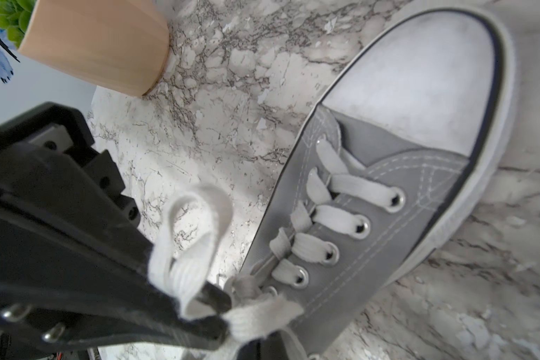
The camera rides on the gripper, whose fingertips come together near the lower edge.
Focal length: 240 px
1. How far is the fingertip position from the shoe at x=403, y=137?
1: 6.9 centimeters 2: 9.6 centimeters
2
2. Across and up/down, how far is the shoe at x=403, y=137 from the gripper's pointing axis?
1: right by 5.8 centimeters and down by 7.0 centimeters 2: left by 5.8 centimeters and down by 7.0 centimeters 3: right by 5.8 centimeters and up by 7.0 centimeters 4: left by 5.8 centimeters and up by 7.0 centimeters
3
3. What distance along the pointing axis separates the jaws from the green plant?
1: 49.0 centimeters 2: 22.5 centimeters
2
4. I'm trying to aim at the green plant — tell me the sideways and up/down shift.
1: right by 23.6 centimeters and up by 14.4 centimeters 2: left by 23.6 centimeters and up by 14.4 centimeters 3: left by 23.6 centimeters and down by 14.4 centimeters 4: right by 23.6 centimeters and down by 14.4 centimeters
2
